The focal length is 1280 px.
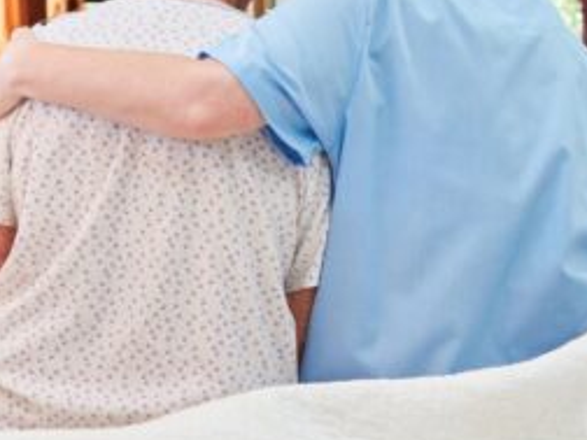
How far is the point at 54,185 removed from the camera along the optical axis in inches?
50.2

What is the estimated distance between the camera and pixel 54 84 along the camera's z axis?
4.13ft

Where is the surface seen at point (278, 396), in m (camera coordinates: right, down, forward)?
(-0.01, 0.14, 1.00)

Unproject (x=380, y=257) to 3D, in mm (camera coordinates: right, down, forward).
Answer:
(89, 37, 1326)

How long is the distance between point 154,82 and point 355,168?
229mm

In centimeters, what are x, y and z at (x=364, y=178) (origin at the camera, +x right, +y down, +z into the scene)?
(7, -4, 132)

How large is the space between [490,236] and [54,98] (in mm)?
465

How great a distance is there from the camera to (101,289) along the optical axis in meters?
1.27

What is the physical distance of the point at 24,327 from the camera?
129 cm

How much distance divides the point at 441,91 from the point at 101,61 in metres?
0.35

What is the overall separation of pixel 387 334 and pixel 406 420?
0.29 meters

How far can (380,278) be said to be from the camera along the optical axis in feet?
4.35

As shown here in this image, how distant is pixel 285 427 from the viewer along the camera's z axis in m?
0.97

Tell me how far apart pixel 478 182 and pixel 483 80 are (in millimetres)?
110

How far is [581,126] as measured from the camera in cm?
139

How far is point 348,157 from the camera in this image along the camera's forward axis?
51.7 inches

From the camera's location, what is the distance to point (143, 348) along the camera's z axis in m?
1.27

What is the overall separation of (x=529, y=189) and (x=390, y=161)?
15 cm
